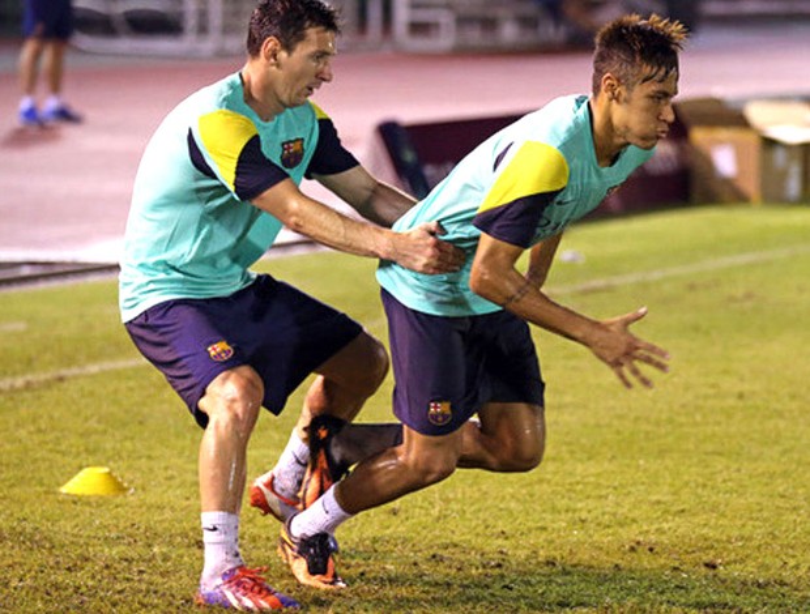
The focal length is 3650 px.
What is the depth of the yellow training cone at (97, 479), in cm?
1483.6
